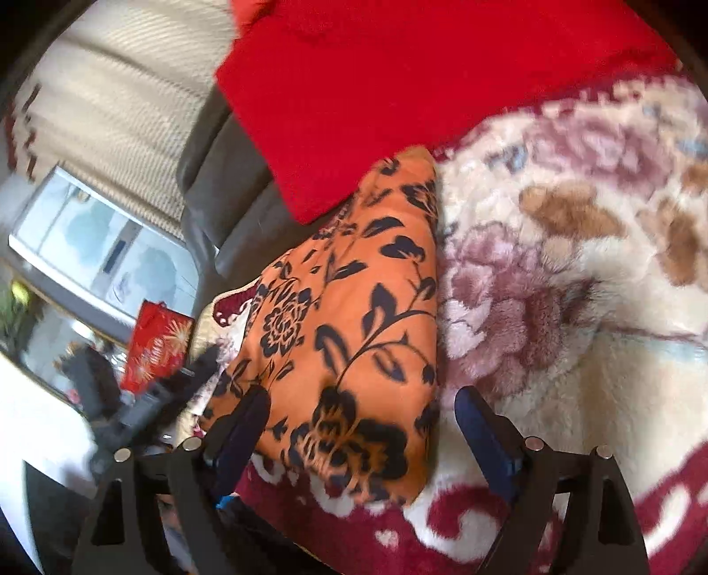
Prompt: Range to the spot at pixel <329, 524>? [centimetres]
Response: about 16.2 centimetres

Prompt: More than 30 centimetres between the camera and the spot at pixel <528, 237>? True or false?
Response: false

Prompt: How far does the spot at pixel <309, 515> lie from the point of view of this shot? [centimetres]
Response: about 17.9 centimetres

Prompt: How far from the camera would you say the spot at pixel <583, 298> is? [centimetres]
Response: about 11.1 centimetres

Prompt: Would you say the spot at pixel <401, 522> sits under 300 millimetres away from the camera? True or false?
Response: true

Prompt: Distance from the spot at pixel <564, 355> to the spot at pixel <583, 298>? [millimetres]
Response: about 34 millimetres

